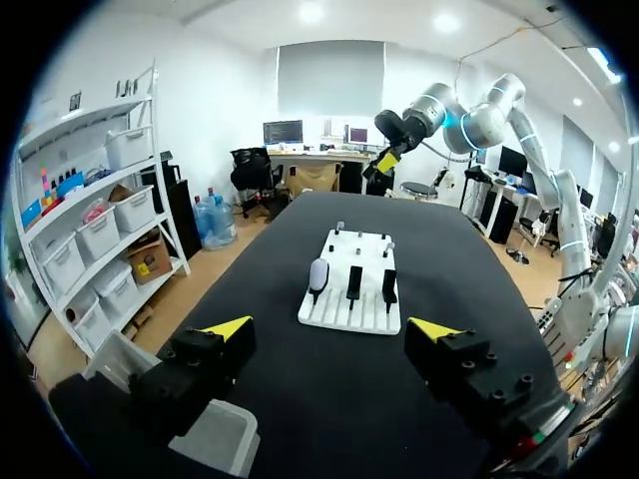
What's the distance from my viewpoint to pixel (374,129), in cm? Reply in plain English. 240.0 cm, roughly.
What is the Euclidean distance between the board at pixel (351,299) and pixel (425,214), in cm? Reply in plain English. Don't guess: give missing if it isn't shown. Just about 52.5 cm.
Depth to pixel (421,308), please. (Unit: cm) Reply in plain English. 32.2 cm, roughly.
